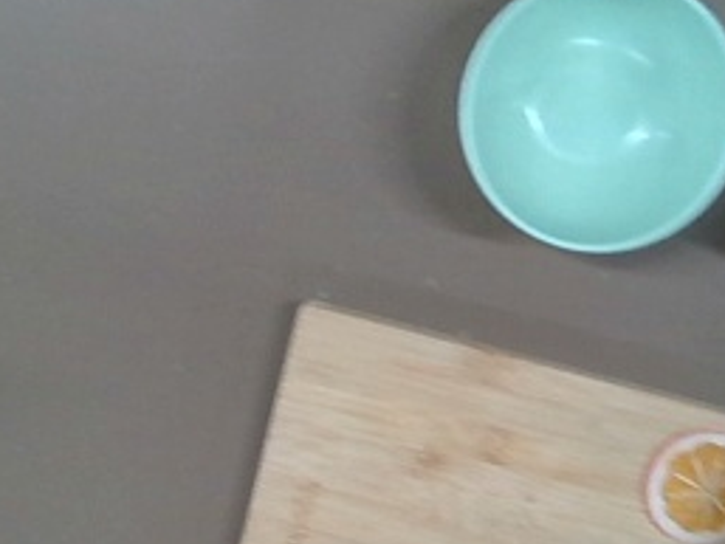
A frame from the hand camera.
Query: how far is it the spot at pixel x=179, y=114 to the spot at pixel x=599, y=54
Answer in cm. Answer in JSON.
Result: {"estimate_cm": 20.1}
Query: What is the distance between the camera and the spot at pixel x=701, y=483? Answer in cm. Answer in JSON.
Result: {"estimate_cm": 52.9}
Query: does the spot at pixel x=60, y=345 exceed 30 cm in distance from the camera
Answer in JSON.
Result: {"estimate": true}
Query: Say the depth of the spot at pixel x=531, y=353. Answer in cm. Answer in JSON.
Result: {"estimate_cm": 54.4}
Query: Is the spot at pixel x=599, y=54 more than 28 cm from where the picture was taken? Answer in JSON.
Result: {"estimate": true}
